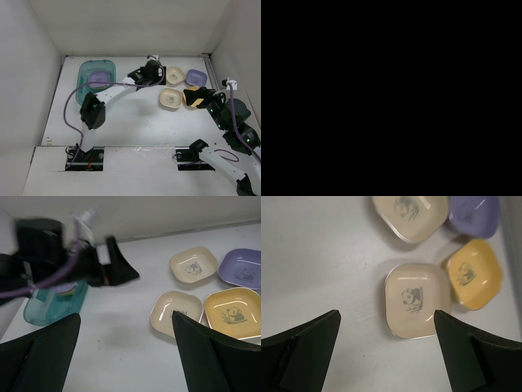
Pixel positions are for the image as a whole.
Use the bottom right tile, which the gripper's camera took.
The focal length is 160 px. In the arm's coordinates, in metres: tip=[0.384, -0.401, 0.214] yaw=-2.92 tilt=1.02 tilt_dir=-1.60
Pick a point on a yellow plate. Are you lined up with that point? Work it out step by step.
Yellow plate: at (473, 273)
Where the gripper would land if lowered straight down: (356, 311)
Gap right in the image ≈ 0.277 m
Gap up in the image ≈ 0.089 m
Image right, in the arm's axes = (cos(yaw), sin(yaw)) = (cos(-2.92), sin(-2.92)) = (-0.976, -0.220)
Image up, in the arm's axes = (-sin(yaw), cos(yaw)) = (0.220, -0.976)
Move = gap right · image right + gap up · image up = 0.277 · (-0.976, -0.220) + 0.089 · (0.220, -0.976) = (-0.251, -0.148) m
New position = tip + move = (0.384, -0.401) + (-0.251, -0.148) = (0.133, -0.549) m
Distance to move = √((-0.251)² + (-0.148)²) = 0.291 m
Lined up (within 0.02 m)? 0.291 ≥ 0.02, so no
